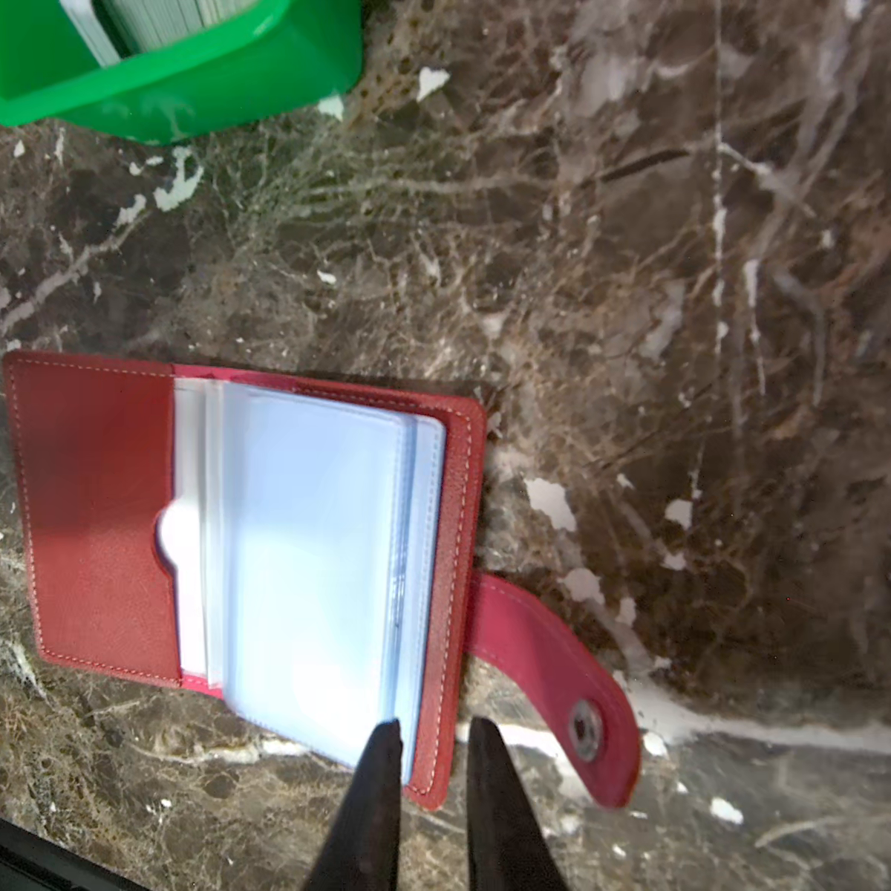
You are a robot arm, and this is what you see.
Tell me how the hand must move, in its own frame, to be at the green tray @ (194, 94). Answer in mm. 55 left, 108 up, 83 forward
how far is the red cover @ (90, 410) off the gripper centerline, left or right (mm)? 107 left
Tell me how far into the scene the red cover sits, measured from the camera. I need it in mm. 160
